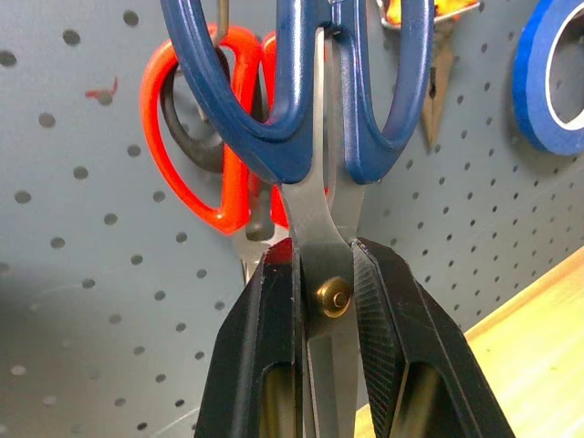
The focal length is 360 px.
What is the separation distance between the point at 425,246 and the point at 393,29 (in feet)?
0.483

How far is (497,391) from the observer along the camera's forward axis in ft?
0.919

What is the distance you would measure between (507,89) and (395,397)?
252 mm

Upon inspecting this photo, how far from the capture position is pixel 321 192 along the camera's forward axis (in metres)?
0.090

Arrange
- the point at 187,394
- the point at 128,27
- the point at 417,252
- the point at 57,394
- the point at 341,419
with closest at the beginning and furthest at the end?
the point at 341,419 < the point at 128,27 < the point at 57,394 < the point at 187,394 < the point at 417,252

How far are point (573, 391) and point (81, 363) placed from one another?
33.5cm

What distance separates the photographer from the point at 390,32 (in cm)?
19.0

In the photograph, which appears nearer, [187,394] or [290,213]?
[290,213]

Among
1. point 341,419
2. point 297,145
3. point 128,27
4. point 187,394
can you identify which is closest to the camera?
point 297,145

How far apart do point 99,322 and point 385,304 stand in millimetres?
165

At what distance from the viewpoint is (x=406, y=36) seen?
4.17 inches

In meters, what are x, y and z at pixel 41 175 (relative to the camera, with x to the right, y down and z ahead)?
(-0.105, -0.019, 0.150)

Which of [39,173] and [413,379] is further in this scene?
[39,173]

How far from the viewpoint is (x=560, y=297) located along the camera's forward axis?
0.328 metres

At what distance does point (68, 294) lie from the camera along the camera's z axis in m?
0.171

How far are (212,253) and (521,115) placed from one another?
219 millimetres

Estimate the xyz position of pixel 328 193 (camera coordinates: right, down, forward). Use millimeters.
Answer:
(10, -7, 95)

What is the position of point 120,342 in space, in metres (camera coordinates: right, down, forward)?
(-0.091, 0.066, 0.191)

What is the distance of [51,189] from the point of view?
153 mm

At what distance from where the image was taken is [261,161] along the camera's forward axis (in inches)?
3.08

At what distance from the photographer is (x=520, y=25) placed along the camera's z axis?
230 mm

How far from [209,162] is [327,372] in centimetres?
9.7

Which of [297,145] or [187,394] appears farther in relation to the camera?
[187,394]
